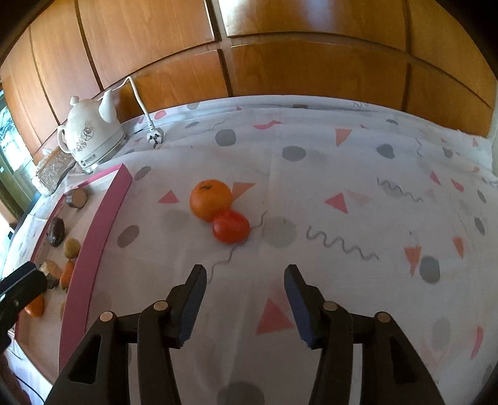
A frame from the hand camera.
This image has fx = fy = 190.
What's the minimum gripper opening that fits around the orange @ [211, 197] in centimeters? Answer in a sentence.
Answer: Side to side, the width of the orange @ [211, 197] is about 3.9 cm.
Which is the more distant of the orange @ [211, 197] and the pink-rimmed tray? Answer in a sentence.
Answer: Depth comparison of the orange @ [211, 197] and the pink-rimmed tray: the farther is the pink-rimmed tray.
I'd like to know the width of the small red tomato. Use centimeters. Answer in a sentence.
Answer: The small red tomato measures 3.0 cm across.
